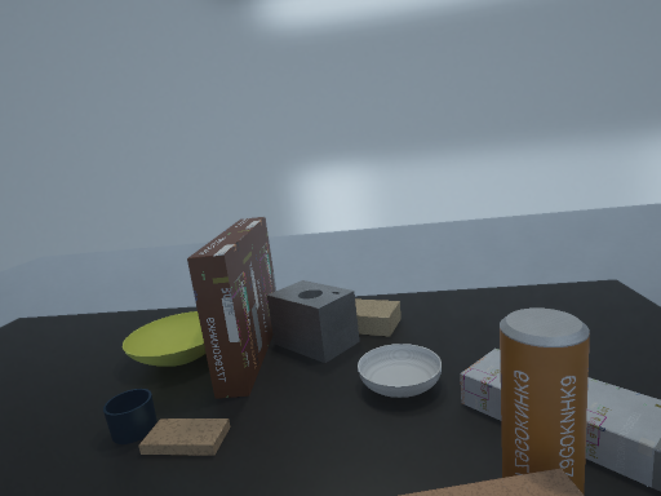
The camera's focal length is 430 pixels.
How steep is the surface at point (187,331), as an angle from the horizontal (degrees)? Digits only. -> 37
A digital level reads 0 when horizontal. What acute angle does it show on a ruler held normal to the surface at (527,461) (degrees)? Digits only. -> 0
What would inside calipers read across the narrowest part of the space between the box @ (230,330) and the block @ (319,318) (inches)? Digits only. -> 0.3
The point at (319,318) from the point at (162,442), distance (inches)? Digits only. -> 8.2
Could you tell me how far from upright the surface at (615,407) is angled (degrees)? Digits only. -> 90
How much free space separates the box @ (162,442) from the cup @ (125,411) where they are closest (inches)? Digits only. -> 0.3
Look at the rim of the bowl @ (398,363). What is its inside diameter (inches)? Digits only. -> 3.4
